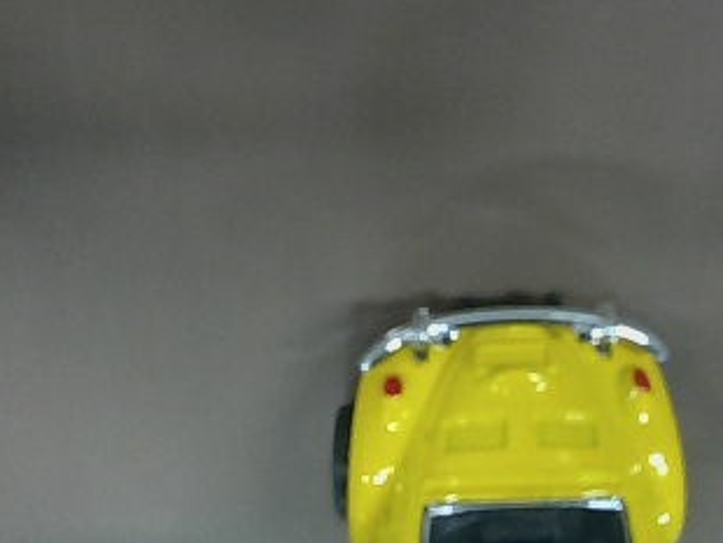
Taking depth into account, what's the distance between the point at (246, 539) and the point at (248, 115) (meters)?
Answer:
about 0.071m
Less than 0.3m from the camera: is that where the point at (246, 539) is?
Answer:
yep
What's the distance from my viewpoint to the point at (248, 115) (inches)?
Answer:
about 5.9in
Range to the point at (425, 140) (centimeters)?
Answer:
about 14.9cm
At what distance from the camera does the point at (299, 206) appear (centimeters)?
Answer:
about 15.4cm
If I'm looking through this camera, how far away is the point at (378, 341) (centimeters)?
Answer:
about 15.4cm
